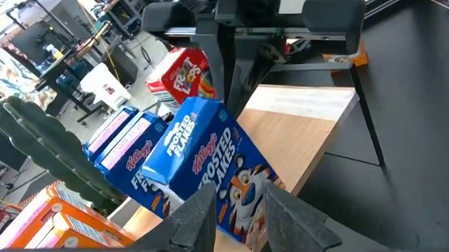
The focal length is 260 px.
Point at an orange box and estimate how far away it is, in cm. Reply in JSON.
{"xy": [54, 201], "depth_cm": 25.8}
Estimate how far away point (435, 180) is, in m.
0.32
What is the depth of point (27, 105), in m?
0.34
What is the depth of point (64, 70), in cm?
371.5
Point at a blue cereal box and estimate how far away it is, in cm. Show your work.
Pixel: (115, 122)
Edges: (86, 155), (130, 107)
Size in pixels = sqrt((130 - 86)**2 + (155 - 107)**2) = 65 px
Physical size ~ 6.7 cm
Distance from the camera = focal length * physical size / size in pixels = 260 * 6.7 / 65 = 26.8 cm
